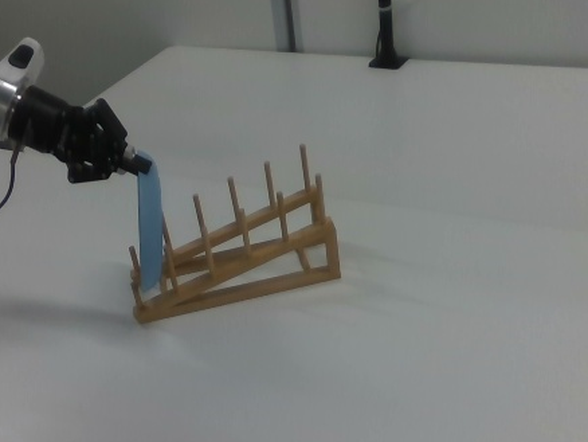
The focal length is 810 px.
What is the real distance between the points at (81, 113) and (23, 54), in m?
0.103
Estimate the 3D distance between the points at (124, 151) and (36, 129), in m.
0.111
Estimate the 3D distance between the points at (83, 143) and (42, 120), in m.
0.059
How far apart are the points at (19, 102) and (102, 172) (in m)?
0.136
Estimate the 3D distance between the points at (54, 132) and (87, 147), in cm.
4.5
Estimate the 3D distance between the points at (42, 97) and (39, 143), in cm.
5.8
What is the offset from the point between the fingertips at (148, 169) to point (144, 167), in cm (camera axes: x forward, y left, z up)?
-1.2, 0.3, 0.3
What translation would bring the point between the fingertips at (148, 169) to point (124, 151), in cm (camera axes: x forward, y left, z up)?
-1.9, 2.8, 2.3
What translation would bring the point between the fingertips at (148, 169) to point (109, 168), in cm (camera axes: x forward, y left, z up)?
0.0, 5.1, 0.2
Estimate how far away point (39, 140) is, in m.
1.026
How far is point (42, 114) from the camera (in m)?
1.018
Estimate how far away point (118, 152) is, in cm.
104.9
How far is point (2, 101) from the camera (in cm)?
100.5
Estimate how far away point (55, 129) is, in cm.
103.2
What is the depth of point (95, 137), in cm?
104.4
